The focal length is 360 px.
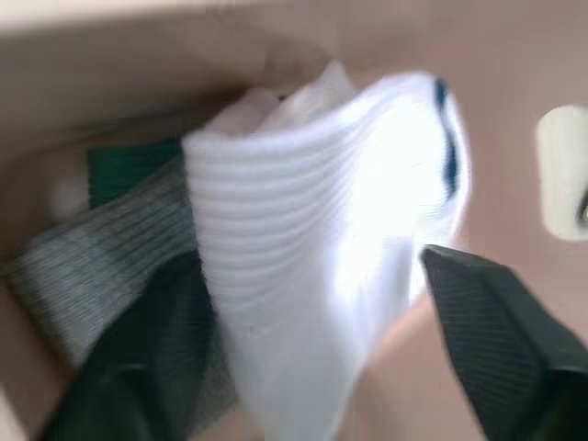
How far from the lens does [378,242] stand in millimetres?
113

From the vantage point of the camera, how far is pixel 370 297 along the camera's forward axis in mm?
111

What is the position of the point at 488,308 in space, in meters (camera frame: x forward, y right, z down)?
(0.071, 0.038, 0.018)

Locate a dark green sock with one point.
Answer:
(130,161)

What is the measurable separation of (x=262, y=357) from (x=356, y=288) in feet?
0.124

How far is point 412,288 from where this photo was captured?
0.393ft

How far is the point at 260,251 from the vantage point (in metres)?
0.067

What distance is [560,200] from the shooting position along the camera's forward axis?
207 mm

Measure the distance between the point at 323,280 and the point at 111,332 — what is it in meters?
0.049

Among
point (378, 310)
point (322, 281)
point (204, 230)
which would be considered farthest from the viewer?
point (378, 310)

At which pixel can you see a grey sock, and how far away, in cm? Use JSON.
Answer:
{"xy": [96, 266], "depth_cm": 8.1}

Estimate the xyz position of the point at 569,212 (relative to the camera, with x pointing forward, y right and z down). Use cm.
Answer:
(20.7, 16.0, -0.4)

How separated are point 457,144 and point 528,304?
8.8cm

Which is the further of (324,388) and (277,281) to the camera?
(324,388)

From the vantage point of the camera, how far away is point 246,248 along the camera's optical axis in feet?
0.217

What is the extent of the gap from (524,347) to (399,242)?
0.190ft

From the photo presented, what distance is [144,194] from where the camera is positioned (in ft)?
0.282

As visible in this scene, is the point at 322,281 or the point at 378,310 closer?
the point at 322,281

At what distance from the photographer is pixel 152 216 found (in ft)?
0.283
